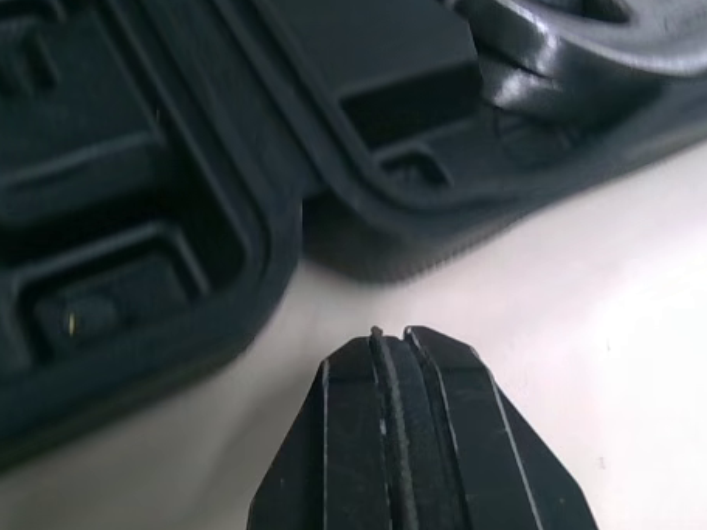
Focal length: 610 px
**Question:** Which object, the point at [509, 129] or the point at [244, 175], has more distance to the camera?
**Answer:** point at [509, 129]

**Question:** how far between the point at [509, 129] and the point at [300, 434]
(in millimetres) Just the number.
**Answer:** 94

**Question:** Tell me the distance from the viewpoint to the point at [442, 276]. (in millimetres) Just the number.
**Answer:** 133

